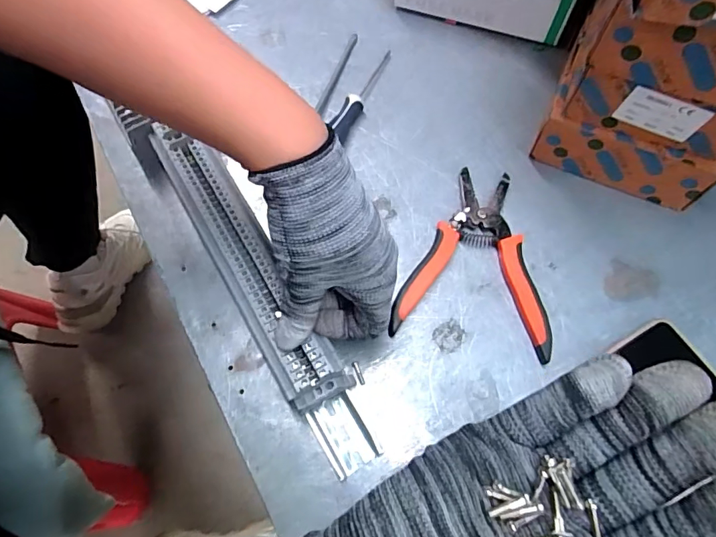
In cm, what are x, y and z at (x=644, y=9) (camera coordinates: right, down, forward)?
(16.1, -14.6, 26.3)

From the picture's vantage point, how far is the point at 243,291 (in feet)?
1.08

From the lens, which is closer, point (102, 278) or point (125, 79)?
point (125, 79)

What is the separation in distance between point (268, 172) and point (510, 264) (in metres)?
0.22

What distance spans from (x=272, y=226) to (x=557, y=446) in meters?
0.17

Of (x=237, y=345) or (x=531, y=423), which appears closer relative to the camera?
(x=531, y=423)

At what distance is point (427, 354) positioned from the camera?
1.161 ft

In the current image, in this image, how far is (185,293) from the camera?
0.38 metres

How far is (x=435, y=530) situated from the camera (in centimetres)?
17.2

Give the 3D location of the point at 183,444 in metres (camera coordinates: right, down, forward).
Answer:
(-0.283, 0.285, 0.755)

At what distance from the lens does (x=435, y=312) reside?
368 mm

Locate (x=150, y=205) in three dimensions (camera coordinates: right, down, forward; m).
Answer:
(-0.180, -0.054, 0.404)

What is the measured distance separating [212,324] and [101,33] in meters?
0.22

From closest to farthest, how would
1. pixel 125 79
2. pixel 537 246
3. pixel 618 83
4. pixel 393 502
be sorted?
pixel 393 502 < pixel 125 79 < pixel 618 83 < pixel 537 246

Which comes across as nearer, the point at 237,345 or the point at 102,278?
the point at 237,345

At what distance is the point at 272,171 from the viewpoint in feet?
0.78

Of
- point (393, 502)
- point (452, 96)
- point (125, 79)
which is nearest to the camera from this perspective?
point (393, 502)

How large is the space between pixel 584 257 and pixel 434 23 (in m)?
0.29

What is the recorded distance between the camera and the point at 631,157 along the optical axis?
0.37m

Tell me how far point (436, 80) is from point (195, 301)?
31.0 centimetres

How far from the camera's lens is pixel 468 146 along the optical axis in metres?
0.43

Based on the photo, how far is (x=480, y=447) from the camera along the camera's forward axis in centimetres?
19.1

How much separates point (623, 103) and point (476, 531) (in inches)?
12.41
